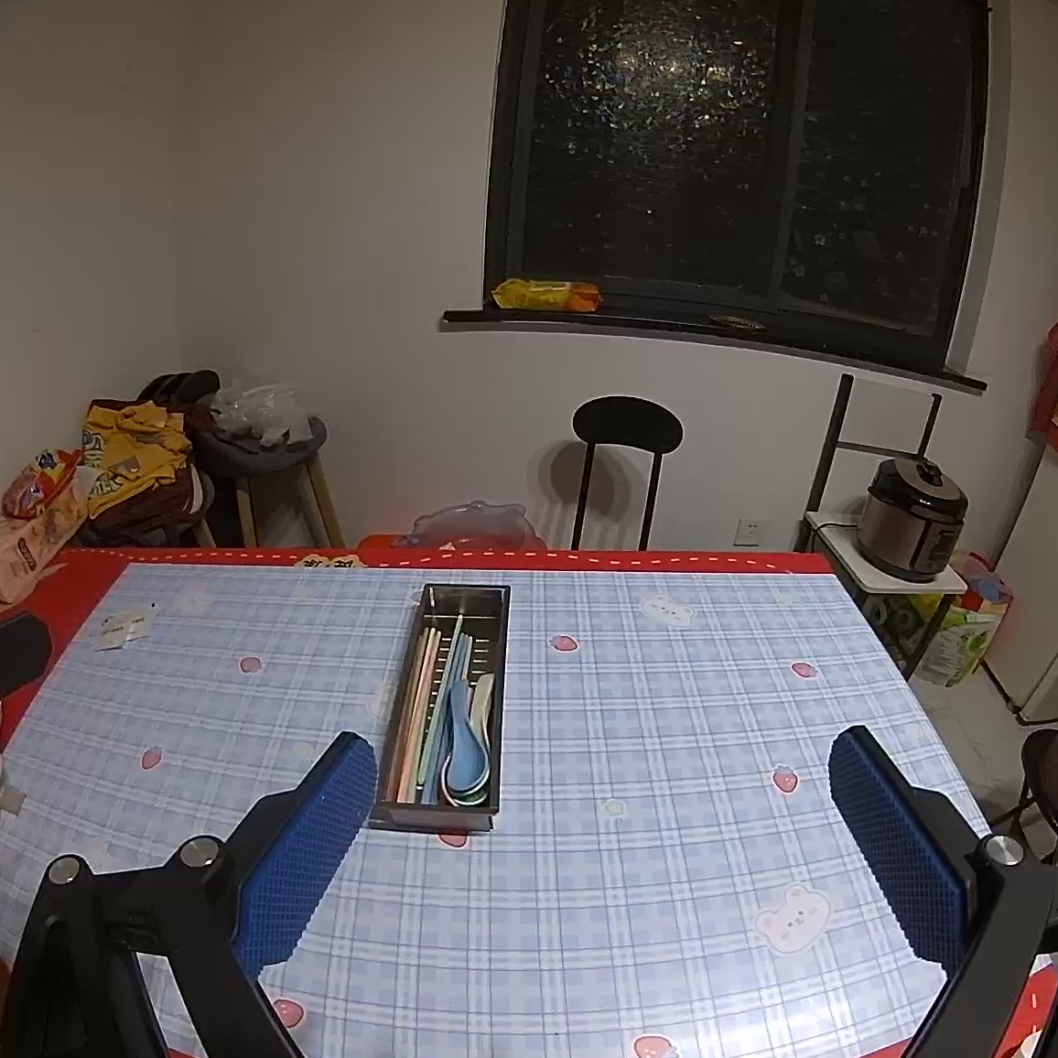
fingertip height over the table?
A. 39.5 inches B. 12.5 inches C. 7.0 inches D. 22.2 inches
B
